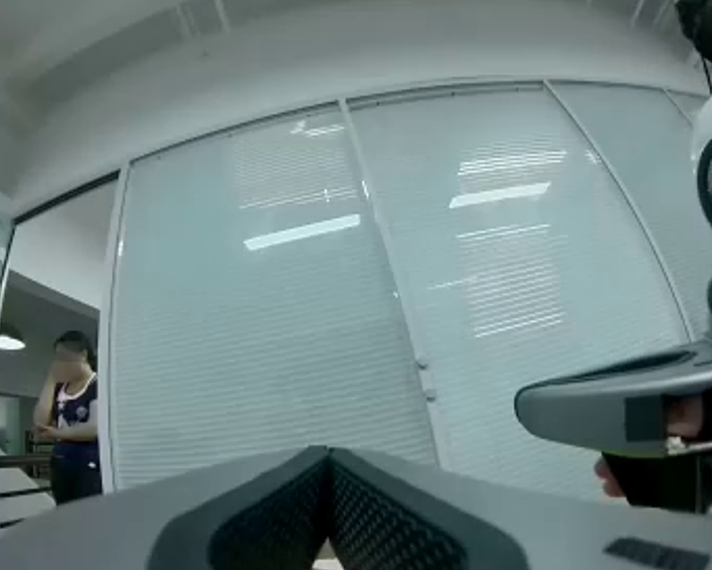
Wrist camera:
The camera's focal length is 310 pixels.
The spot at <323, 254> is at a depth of 109.2 cm.
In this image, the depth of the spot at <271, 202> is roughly 118.3 cm.
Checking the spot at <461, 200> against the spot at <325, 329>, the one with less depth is the spot at <325, 329>.
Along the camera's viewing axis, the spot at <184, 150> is 132.5 cm out.
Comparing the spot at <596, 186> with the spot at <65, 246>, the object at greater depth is the spot at <65, 246>.
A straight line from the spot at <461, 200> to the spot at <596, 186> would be 66.8 cm long.
